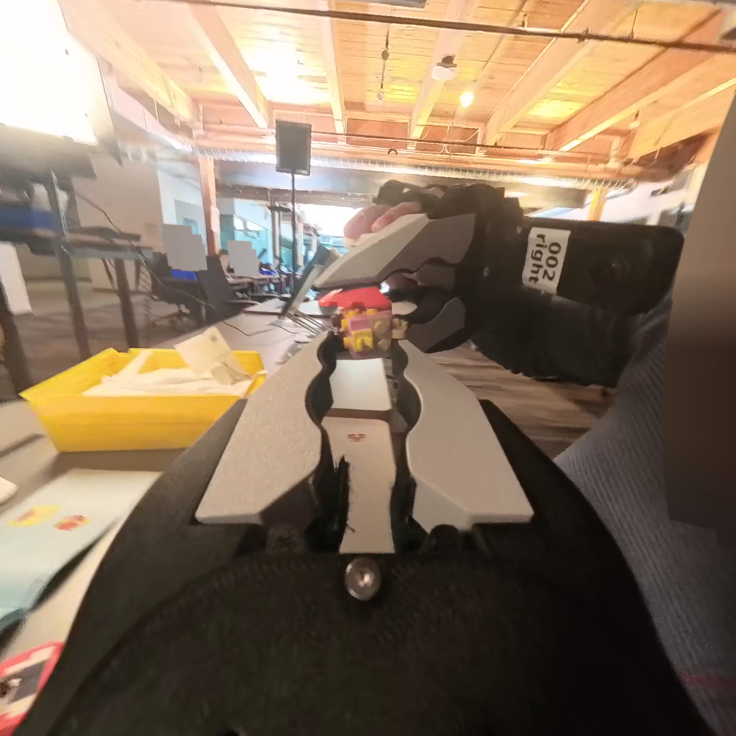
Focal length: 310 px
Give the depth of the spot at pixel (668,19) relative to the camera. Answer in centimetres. It's 294.6 centimetres away.
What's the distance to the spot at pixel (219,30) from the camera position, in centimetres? Estimated at 326.1 centimetres.
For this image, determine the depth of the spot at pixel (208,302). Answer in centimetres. The camera is 209.9 centimetres from the spot at pixel (208,302).
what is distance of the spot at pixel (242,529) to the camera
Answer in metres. I'd estimate 0.061 metres.
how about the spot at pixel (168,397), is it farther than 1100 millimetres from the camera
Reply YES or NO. NO.
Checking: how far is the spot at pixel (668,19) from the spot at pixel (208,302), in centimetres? Around 496.2 centimetres.
